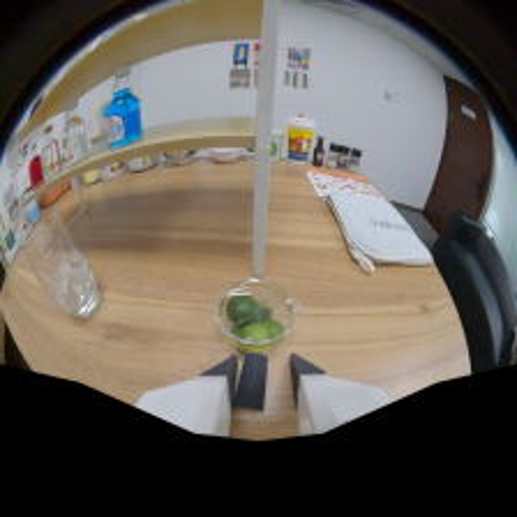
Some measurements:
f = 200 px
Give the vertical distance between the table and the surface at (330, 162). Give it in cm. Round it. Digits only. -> 2
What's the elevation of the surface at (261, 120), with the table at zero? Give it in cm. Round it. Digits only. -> 17
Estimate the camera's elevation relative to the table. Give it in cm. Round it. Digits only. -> 19
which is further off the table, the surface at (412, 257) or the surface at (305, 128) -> surface at (305, 128)
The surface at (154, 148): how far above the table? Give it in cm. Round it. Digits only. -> 15
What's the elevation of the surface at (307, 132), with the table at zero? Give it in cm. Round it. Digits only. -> 11
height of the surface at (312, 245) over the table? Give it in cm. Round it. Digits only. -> 0
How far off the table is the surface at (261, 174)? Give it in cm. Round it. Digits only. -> 13
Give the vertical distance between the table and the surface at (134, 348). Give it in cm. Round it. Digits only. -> 0
